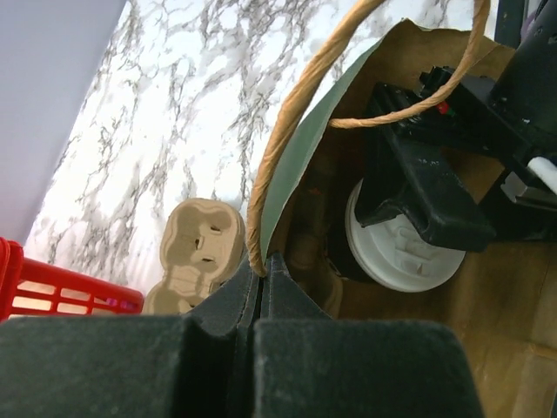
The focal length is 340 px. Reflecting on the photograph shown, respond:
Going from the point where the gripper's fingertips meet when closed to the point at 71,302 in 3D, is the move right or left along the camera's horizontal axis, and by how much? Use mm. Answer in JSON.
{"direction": "left", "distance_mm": 221}

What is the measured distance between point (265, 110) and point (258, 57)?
10.8 cm

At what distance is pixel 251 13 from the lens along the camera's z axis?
0.608 metres

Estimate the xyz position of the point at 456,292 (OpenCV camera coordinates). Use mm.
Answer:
(120, 54, 231)

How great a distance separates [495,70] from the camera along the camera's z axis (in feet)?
0.606

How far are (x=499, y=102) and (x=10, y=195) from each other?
71.6cm

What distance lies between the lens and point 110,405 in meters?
0.029

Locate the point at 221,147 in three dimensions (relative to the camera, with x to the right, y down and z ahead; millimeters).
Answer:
(-95, -104, 543)

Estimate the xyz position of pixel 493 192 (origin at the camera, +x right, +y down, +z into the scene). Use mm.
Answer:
(131, -13, 209)

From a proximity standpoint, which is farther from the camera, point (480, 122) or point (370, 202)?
point (370, 202)

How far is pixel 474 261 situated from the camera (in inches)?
8.83

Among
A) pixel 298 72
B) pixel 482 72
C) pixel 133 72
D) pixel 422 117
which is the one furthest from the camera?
pixel 133 72

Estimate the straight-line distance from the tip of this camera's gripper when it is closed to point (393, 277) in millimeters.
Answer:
106

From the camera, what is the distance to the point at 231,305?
0.278 ft

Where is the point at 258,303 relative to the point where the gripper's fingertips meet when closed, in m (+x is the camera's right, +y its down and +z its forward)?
(0.000, 0.005, -0.061)

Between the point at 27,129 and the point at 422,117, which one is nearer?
the point at 422,117

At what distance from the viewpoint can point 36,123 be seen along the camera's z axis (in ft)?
1.978

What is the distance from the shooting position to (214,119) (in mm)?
564

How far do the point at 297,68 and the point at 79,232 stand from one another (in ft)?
1.503

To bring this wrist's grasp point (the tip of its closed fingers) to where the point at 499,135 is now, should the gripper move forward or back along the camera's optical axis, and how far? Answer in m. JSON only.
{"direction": "back", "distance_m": 0.036}

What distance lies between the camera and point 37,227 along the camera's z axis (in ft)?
2.014

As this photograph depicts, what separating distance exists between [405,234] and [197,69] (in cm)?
52.7

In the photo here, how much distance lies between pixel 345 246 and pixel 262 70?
0.413 meters

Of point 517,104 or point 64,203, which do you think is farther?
point 64,203

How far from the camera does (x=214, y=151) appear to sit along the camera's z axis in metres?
0.546

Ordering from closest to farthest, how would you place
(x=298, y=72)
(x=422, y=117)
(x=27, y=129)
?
(x=422, y=117)
(x=298, y=72)
(x=27, y=129)

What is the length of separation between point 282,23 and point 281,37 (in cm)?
2.8
